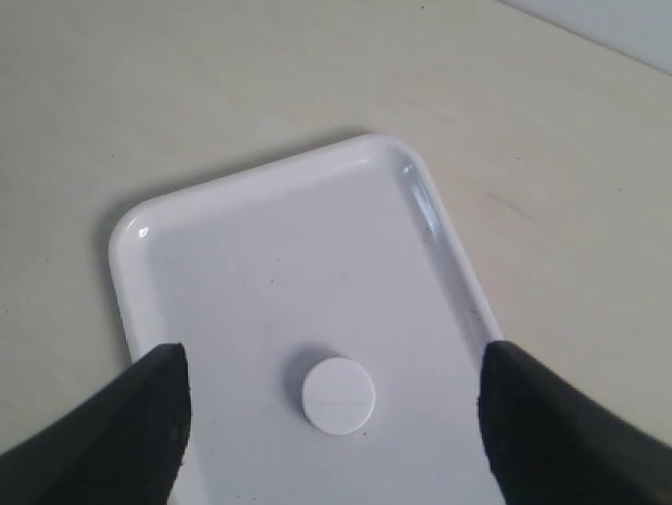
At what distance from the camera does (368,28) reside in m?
0.373

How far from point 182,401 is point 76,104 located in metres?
0.296

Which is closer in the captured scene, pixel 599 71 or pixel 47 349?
pixel 47 349

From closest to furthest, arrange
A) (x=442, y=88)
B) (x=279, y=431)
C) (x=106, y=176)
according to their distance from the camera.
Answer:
1. (x=279, y=431)
2. (x=106, y=176)
3. (x=442, y=88)

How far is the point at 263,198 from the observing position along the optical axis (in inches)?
13.08

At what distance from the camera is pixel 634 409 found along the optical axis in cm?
31.2

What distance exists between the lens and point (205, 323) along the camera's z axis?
31.1cm

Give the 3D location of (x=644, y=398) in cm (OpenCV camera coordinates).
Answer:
(17.6, 8.3, 31.4)

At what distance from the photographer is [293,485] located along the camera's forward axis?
291 millimetres

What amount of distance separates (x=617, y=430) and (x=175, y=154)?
0.308m

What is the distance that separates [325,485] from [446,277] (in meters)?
0.135

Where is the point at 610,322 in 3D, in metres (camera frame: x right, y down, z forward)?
(0.163, 0.041, 0.324)

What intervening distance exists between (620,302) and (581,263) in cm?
3.1

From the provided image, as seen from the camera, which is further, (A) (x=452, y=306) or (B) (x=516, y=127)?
(B) (x=516, y=127)

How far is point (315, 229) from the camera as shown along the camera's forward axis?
12.95 inches

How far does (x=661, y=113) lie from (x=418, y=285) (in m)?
0.210

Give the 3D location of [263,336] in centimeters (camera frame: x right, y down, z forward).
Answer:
(-4.2, 4.8, 31.0)

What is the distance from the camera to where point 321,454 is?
0.296 m

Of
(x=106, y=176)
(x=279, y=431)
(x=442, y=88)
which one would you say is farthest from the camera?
(x=442, y=88)

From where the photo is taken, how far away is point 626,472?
0.232 ft

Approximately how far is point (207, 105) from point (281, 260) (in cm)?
11.7

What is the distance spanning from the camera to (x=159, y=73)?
13.93 inches

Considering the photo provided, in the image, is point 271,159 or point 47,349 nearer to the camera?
point 47,349
